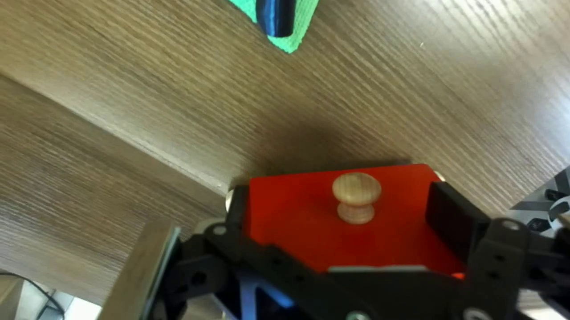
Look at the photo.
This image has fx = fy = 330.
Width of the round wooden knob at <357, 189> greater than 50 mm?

No

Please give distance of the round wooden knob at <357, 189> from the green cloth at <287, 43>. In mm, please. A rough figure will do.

89 mm

